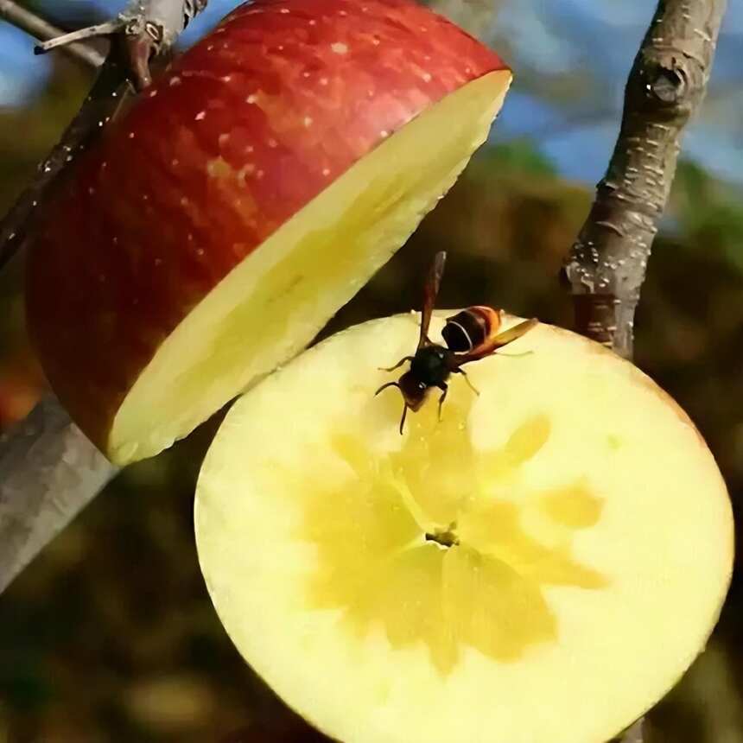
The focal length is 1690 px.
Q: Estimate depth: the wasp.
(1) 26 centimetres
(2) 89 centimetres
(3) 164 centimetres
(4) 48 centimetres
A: 1
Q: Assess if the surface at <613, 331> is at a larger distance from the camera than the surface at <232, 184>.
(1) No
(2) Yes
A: 2
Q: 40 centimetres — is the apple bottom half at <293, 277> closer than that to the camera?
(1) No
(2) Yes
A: 2
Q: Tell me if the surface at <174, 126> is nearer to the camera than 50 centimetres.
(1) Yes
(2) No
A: 1
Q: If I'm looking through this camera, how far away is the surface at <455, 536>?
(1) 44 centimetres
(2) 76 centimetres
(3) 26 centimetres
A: 3
